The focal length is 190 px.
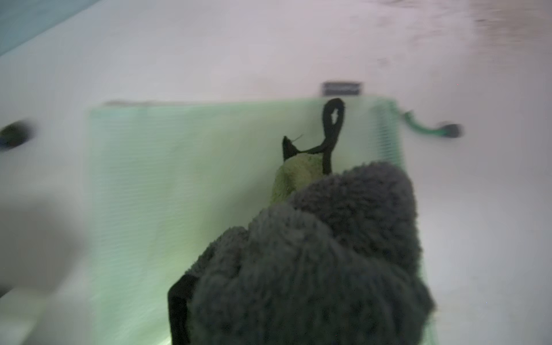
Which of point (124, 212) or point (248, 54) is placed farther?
point (248, 54)

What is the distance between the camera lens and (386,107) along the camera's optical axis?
0.583 feet

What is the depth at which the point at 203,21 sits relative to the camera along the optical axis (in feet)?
0.542

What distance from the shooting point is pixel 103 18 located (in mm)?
154

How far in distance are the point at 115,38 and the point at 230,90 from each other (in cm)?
9.7

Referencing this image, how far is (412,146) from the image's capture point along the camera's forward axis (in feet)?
0.579

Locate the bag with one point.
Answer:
(178, 178)

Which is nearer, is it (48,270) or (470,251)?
(48,270)

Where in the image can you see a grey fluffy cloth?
[328,253]

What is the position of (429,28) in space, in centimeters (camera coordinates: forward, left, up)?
(19.9, -16.0, 13.8)

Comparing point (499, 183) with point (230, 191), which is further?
point (499, 183)

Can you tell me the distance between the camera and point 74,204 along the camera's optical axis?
135mm

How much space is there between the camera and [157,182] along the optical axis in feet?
0.471

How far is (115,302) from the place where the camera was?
133mm

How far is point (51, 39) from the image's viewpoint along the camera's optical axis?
0.479 feet

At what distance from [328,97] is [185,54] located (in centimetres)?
12.5

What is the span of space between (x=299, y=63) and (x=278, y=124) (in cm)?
5.7

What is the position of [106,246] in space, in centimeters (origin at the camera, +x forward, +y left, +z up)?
(13.5, 11.8, -4.9)

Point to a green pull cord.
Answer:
[424,128]

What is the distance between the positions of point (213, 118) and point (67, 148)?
10.4cm
